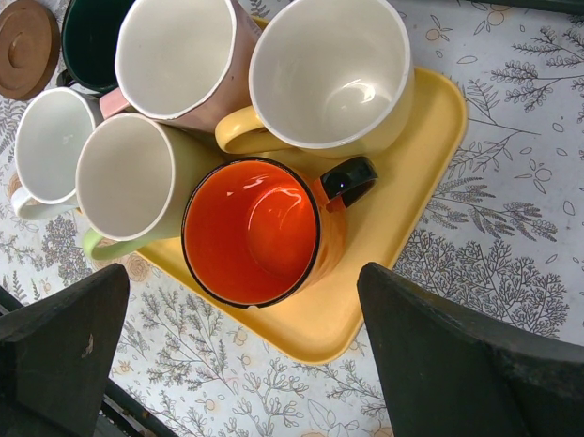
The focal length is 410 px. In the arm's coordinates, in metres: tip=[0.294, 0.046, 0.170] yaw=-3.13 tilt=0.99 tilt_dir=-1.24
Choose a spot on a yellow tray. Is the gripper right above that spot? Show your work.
Yellow tray: pixel (309, 325)
Spot straight below the gripper: (311, 260)
Offset right in the picture ≈ -0.026 m
Offset up in the picture ≈ -0.053 m
Picture right, in the arm's axes = (cos(yaw), sin(yaw)) = (cos(-3.13), sin(-3.13)) = (-1.000, -0.012)
Picture up, in the arm's axes = (-sin(yaw), cos(yaw)) = (0.012, -1.000)
Move = offset right × picture right + offset up × picture up = -0.026 × (-1.000, -0.012) + (-0.053) × (0.012, -1.000) = (0.025, 0.053) m
Target = tip + move = (0.294, 0.046) + (0.025, 0.053) = (0.319, 0.099) m
Length of the move = √(0.025² + 0.053²) = 0.059 m
Lined up (within 0.02 m)? 0.059 ≥ 0.02, so no
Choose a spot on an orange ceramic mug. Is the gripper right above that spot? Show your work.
Orange ceramic mug: pixel (265, 218)
Spot straight below the gripper: (311, 260)
Offset right in the picture ≈ -0.057 m
Offset up in the picture ≈ 0.029 m
Picture right, in the arm's axes = (cos(yaw), sin(yaw)) = (cos(-3.13), sin(-3.13)) = (-1.000, -0.012)
Picture up, in the arm's axes = (-sin(yaw), cos(yaw)) = (0.012, -1.000)
Move = offset right × picture right + offset up × picture up = -0.057 × (-1.000, -0.012) + 0.029 × (0.012, -1.000) = (0.057, -0.028) m
Target = tip + move = (0.294, 0.046) + (0.057, -0.028) = (0.351, 0.018) m
Length of the move = √(0.057² + (-0.028)²) = 0.064 m
Lined up (within 0.02 m)? 0.064 ≥ 0.02, so no
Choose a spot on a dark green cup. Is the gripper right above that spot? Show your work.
Dark green cup: pixel (96, 11)
Spot straight below the gripper: (311, 260)
Offset right in the picture ≈ -0.164 m
Offset up in the picture ≈ 0.186 m
Picture right, in the arm's axes = (cos(yaw), sin(yaw)) = (cos(-3.13), sin(-3.13)) = (-1.000, -0.012)
Picture up, in the arm's axes = (-sin(yaw), cos(yaw)) = (0.012, -1.000)
Move = offset right × picture right + offset up × picture up = -0.164 × (-1.000, -0.012) + 0.186 × (0.012, -1.000) = (0.166, -0.184) m
Target = tip + move = (0.294, 0.046) + (0.166, -0.184) = (0.460, -0.138) m
Length of the move = √(0.166² + (-0.184)²) = 0.248 m
Lined up (within 0.02 m)? 0.248 ≥ 0.02, so no
